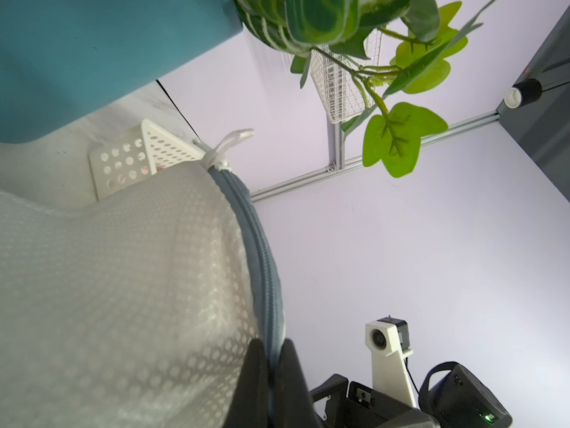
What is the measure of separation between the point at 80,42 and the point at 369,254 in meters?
0.823

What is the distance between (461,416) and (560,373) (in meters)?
0.600

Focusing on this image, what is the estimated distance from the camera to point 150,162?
0.851ft

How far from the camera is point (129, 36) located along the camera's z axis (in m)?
0.156

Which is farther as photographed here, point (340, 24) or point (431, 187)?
point (431, 187)

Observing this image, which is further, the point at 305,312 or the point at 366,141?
the point at 305,312

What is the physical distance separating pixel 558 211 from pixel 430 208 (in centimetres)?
32.3

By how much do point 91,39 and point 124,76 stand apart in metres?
0.028

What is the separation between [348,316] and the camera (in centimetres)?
79.3

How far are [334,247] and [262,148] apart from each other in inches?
15.31

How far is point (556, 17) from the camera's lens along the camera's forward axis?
61.8cm

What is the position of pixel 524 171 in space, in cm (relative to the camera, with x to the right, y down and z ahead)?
(73.7, -12.3, 81.1)

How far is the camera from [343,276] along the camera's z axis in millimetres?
831

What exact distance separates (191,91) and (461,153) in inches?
33.84

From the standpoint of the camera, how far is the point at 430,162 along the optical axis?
2.907 feet

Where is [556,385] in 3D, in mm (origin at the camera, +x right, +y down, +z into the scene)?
(652, 384, 644)

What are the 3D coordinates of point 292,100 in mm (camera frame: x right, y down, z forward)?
(17, -270, 645)

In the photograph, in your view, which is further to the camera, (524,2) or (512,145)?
(512,145)

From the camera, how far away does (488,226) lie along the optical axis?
2.570 feet

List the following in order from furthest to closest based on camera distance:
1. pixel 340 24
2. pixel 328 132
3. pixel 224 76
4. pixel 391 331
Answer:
pixel 328 132 > pixel 224 76 > pixel 391 331 > pixel 340 24

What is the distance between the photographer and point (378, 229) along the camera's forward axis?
854 mm

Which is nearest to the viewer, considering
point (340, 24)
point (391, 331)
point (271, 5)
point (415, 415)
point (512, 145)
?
point (340, 24)

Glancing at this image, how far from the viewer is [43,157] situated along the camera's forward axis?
23.2 cm
